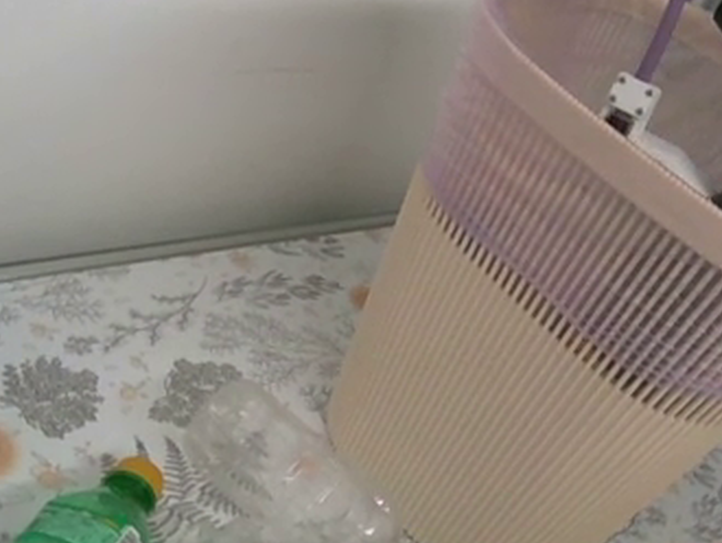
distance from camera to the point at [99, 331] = 58.0cm
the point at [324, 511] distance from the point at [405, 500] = 5.1cm
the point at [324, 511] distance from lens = 52.5cm
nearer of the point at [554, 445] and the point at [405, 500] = the point at [554, 445]
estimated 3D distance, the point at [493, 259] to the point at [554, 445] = 10.3cm
